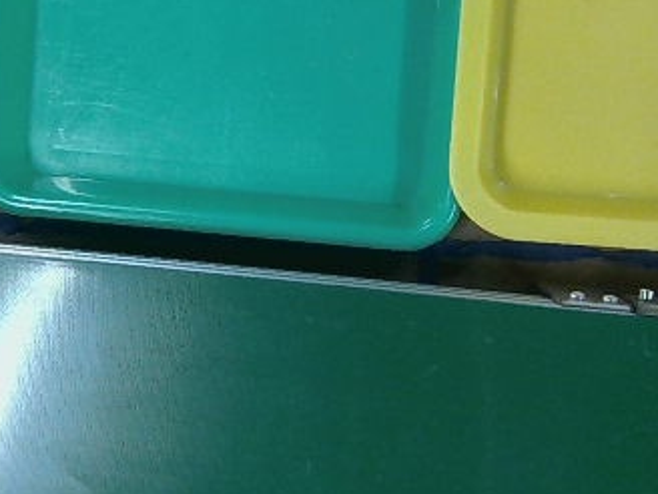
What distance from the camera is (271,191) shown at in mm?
491

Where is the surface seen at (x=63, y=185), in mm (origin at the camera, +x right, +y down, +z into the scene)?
(-140, -32, 489)

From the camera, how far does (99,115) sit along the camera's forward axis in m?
0.492

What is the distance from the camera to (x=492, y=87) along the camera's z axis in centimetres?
46.7

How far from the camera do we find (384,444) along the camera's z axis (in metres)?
0.431

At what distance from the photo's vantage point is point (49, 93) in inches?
19.37

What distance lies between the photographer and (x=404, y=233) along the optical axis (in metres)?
0.466

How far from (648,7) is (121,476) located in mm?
347

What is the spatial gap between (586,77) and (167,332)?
9.67 inches

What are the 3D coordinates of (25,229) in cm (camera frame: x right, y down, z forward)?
(-16.4, -0.9, 50.3)

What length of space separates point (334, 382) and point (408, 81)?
161 millimetres

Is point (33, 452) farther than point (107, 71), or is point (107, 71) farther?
point (107, 71)

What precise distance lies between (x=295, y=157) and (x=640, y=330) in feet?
0.627

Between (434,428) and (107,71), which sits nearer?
(434,428)

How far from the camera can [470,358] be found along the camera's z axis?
0.425 meters

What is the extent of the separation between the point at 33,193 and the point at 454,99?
220 millimetres

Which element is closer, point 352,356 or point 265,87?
point 352,356

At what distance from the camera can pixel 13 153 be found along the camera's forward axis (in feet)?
1.597

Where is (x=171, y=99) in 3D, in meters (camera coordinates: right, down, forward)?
(-0.083, -0.078, 0.489)

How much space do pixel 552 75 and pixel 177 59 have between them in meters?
0.194

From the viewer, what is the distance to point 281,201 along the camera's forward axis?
48.5cm
